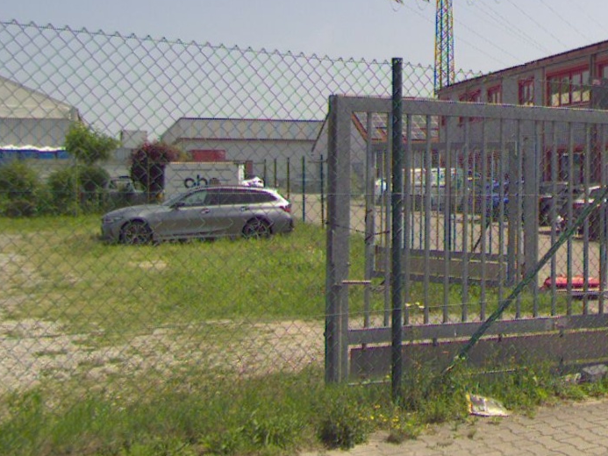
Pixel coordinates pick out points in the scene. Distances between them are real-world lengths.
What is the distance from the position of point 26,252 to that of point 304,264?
21.9 ft

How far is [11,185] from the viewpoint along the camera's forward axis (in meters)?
33.3

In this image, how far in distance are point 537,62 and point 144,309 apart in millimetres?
29660

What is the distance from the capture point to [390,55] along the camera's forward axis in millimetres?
5104

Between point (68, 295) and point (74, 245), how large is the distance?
673 centimetres

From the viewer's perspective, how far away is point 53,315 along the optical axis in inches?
450

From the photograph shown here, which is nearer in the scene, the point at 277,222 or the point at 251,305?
the point at 251,305

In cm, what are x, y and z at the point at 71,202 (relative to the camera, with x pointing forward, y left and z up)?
(3315, 815, 95)

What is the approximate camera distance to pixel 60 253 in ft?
59.7

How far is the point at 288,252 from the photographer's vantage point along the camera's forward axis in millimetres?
15945

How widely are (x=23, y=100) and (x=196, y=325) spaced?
63539mm

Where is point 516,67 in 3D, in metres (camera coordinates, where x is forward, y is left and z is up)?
(39.44, -10.00, 7.26)

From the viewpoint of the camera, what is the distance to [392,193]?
517 cm

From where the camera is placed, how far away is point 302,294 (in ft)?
38.5

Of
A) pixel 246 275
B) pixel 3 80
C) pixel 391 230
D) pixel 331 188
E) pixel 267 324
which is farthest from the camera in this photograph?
pixel 3 80

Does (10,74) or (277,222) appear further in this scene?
(10,74)

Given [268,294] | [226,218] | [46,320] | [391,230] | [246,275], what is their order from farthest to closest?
[226,218], [246,275], [268,294], [46,320], [391,230]

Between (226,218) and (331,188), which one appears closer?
(331,188)

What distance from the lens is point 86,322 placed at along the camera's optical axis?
10.9 m

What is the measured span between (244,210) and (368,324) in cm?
1293

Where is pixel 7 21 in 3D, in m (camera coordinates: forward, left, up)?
(4.21, 1.33, 0.92)

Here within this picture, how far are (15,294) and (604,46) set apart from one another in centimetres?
2536

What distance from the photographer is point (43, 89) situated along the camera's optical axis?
69.7 metres
